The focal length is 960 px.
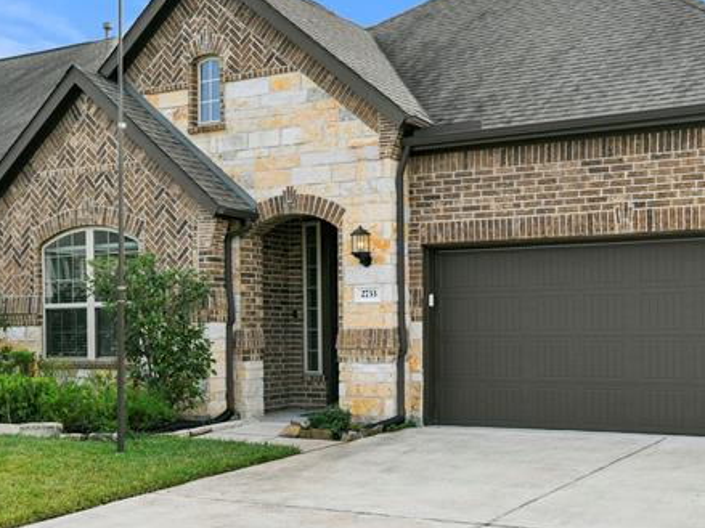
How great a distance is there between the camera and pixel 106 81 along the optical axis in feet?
52.2

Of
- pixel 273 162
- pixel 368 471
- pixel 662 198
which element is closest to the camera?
pixel 368 471

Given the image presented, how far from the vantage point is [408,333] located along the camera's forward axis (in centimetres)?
1288

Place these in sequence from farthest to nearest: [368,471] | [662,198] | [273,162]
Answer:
[273,162], [662,198], [368,471]

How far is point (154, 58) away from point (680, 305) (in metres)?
8.45

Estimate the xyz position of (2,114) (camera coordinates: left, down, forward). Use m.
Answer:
(7.50, -3.17, 20.92)

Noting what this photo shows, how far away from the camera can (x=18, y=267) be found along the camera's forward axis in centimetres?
1475

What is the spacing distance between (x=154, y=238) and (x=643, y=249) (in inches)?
260

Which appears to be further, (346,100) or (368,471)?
(346,100)

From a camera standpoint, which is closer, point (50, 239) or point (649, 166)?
point (649, 166)

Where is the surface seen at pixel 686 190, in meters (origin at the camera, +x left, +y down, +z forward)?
(-3.96, -0.86, 11.51)

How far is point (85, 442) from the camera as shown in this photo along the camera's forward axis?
11.1 m

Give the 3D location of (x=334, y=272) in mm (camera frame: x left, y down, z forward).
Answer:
(272, 137, 14913)

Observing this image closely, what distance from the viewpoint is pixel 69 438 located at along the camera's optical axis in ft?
37.4

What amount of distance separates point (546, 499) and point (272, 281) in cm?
746

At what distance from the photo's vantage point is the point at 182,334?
12807mm

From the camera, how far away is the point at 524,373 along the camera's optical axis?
12.5m

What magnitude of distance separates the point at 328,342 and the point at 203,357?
8.40 ft

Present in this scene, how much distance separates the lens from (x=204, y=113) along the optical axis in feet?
47.4

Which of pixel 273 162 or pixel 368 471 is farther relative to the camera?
pixel 273 162

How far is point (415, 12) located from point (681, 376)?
320 inches

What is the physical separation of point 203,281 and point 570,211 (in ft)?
16.1

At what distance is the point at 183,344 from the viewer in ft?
42.1
